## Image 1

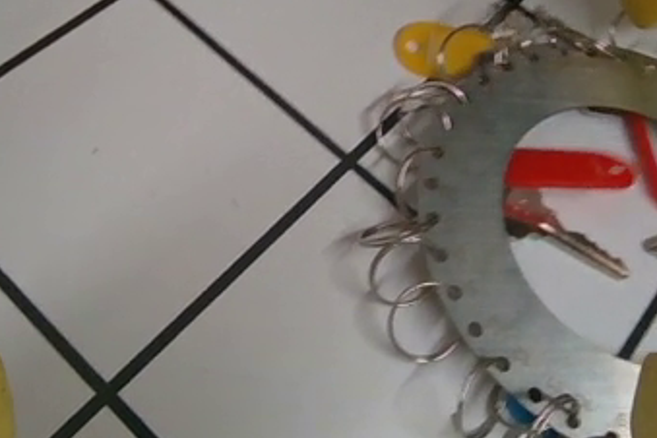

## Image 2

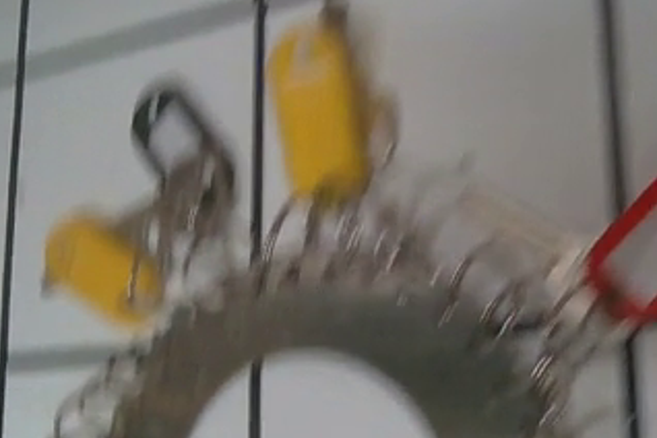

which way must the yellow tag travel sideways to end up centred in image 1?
Left.
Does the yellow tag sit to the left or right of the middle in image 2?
Left.
